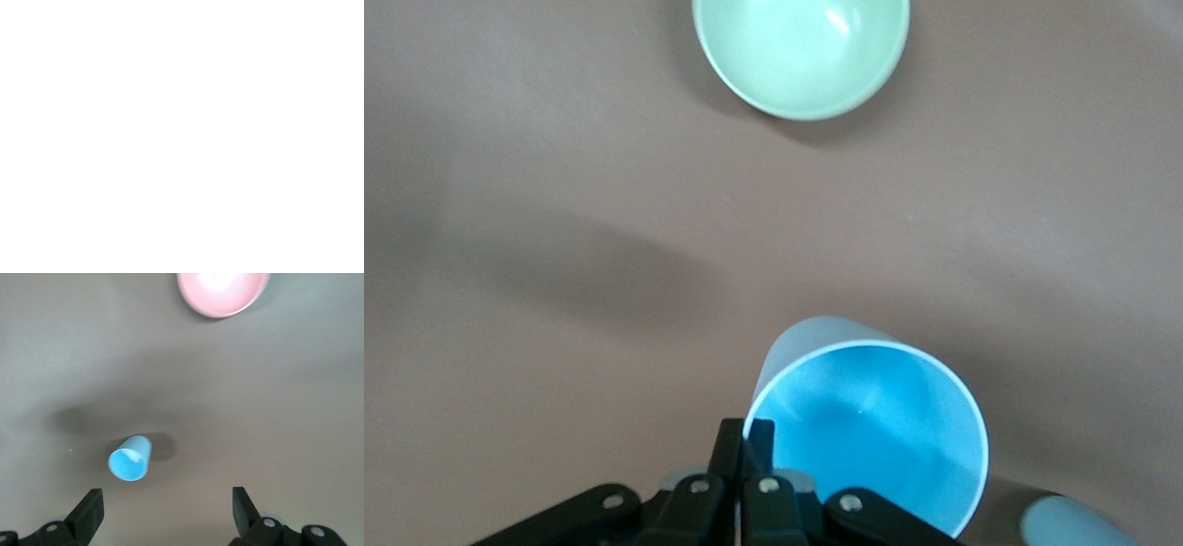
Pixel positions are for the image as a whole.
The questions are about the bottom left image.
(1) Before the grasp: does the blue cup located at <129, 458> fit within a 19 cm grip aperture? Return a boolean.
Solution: true
